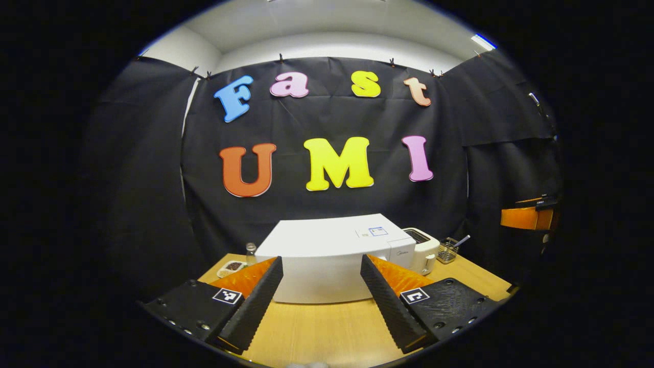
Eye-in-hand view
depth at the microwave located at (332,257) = 13.0 in
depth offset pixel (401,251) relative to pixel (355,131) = -18.6 in
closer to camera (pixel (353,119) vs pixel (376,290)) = pixel (376,290)
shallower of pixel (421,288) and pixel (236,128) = pixel (421,288)
